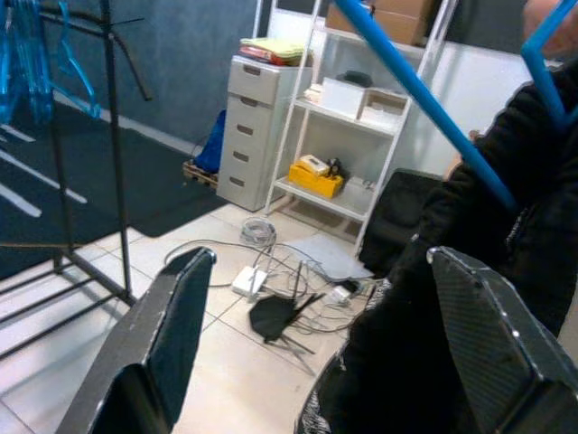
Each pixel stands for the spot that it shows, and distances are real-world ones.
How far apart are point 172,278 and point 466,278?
71 mm

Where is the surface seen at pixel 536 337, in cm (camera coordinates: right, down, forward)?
(4.8, 2.4, 7.1)

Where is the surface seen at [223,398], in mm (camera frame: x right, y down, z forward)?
(-185, 492, 973)

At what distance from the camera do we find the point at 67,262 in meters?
1.208

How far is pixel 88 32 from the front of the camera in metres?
0.741

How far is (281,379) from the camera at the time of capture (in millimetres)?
1075

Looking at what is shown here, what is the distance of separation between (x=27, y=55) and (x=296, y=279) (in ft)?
3.309

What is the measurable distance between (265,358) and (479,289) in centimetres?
112.7

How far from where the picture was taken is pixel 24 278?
112.9cm

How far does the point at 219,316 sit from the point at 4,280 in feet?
2.140

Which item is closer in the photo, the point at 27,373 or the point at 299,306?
the point at 27,373

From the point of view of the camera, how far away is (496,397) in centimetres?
7.4

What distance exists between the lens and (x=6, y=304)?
1037 millimetres

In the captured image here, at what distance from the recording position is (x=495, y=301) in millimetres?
79

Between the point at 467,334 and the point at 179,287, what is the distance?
0.069m

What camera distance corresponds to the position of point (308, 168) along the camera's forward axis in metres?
1.798

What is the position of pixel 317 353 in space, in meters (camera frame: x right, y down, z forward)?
(0.081, 0.453, 1.193)

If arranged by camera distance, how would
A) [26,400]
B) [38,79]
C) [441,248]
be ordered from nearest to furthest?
[441,248] < [38,79] < [26,400]

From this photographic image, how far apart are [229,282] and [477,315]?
1330 millimetres

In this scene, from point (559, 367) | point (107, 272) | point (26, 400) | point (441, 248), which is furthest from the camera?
point (107, 272)

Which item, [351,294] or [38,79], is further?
[351,294]

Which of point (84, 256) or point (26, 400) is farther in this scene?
point (84, 256)

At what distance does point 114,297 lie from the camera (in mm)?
1065
